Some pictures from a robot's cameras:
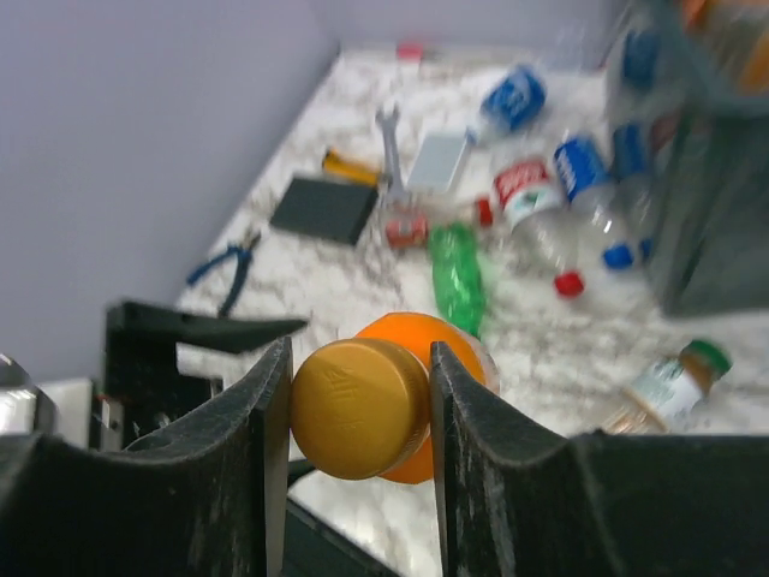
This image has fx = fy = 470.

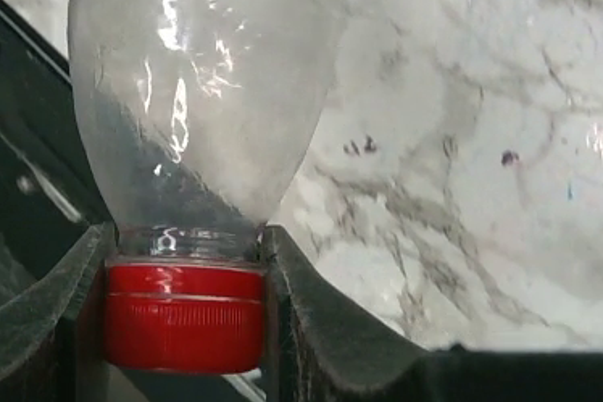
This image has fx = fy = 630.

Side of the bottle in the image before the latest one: right.
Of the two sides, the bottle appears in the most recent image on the left.
